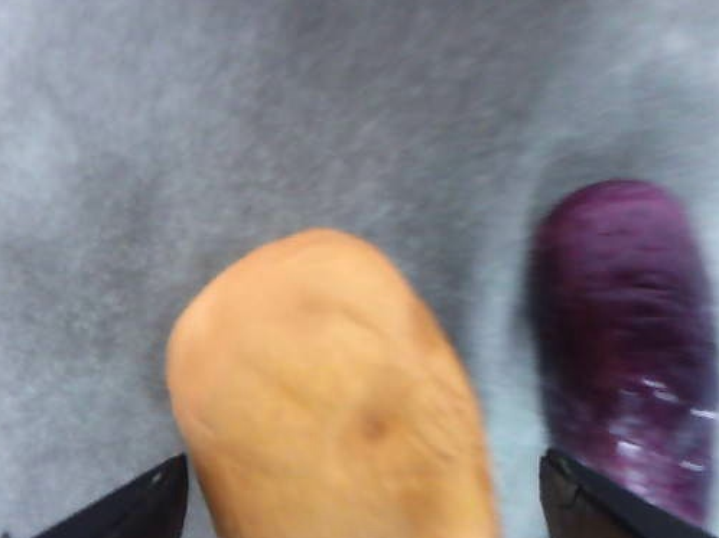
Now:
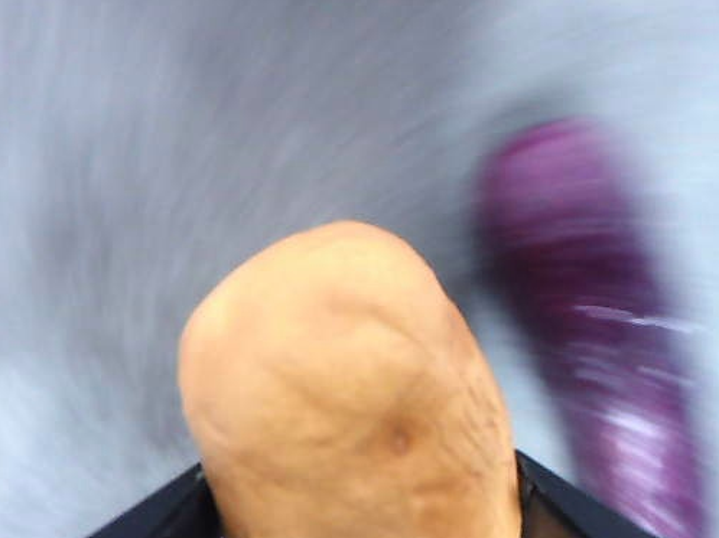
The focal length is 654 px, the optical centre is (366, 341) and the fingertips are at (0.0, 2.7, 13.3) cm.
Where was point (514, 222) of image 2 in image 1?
[565, 276]
